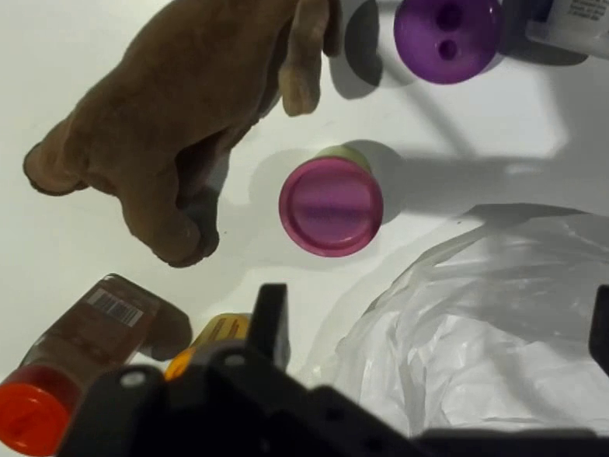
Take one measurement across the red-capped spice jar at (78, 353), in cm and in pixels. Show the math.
Real size ≈ 11.1 cm
Edges: (5, 444), (135, 284)
Size in the image = √((135 − 5)² + (444 − 284)²) = 206 px
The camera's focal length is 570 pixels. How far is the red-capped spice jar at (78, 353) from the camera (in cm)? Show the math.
Distance = focal length × real size / size in the image = 570 × 11.1 / 206 = 30.7 cm
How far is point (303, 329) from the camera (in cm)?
36.4
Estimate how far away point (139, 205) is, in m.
0.274
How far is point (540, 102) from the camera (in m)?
0.299
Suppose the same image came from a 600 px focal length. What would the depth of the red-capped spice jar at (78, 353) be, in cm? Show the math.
Distance = focal length × real size / size in the image = 600 × 11.1 / 206 = 32.3 cm
